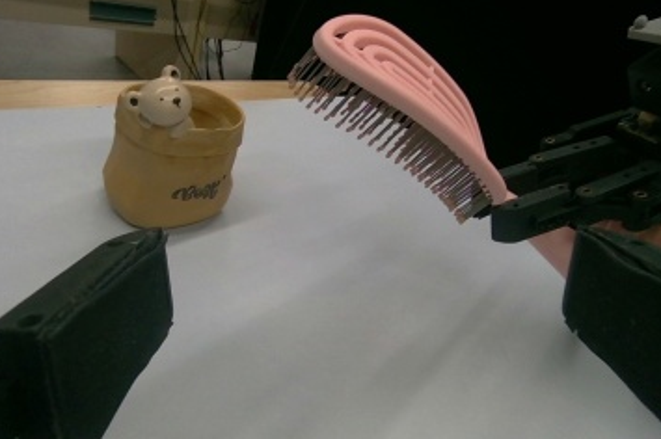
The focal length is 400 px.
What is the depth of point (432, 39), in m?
1.293
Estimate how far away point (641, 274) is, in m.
0.069
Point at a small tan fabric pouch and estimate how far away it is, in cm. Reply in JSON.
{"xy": [172, 155], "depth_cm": 23.7}
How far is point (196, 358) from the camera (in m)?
0.208
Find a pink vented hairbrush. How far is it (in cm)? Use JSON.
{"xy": [395, 95], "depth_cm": 15.5}
